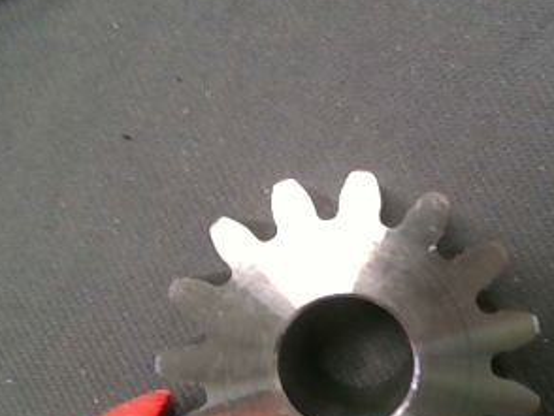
> Compute the depth of the planetary gear at (349, 366) in camera coordinates.
roughly 9 centimetres
> Along the viewing direction, how far away is the spot at pixel (490, 392)?
roughly 8 centimetres
> What distance separates the spot at pixel (402, 117) from the camera?
roughly 10 centimetres
> How far is the spot at pixel (321, 206) from where the picture was taken?
roughly 10 centimetres
> Measure how far the spot at pixel (321, 206) and the planetary gear at (349, 366) are from each other.
roughly 2 centimetres
